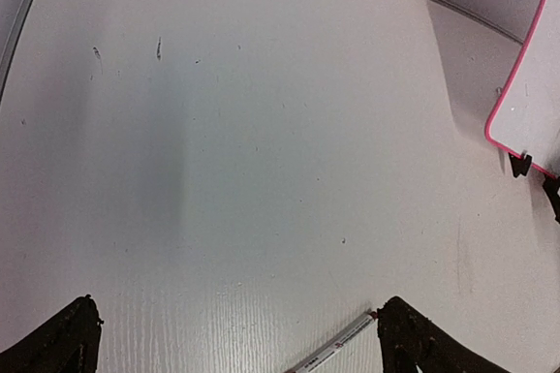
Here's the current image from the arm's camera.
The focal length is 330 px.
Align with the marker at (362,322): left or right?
right
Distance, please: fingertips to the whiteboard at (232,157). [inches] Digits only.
8.4
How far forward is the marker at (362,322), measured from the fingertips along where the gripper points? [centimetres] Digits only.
12.3
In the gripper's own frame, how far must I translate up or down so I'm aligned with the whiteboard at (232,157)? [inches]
down by 1.9
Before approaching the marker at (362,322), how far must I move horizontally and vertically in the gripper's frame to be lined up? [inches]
right by 4.8; down by 7.5
